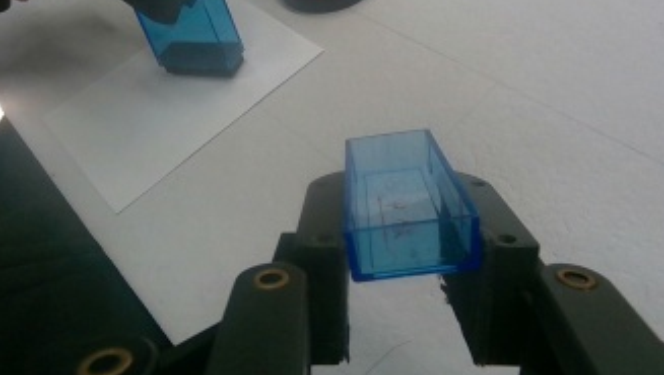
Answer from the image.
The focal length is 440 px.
Question: The spot at pixel (530, 290): more than 17 cm from the lens or not? (Y/N)
Answer: N

Question: distance from camera to the spot at pixel (329, 88)? Report lengths in cm.
Answer: around 24.9 cm

Question: Measure the straight-line distance from the stamp located at (193, 37) to the spot at pixel (329, 88). Report lengths in cm.
Answer: around 8.1 cm

Question: Is distance camera to the stamp located at (193, 37) smaller than 20 cm? (Y/N)
Answer: N

Question: Find which of the spot at pixel (250, 148) and the spot at pixel (370, 5) lies farther from the camera.
Answer: the spot at pixel (370, 5)

Question: Depth estimate for the spot at pixel (557, 61), please. Report lengths in cm.
Answer: around 22.8 cm

Question: What is the distance between the camera and the spot at pixel (275, 116)? Report lengths in cm.
Answer: around 24.5 cm

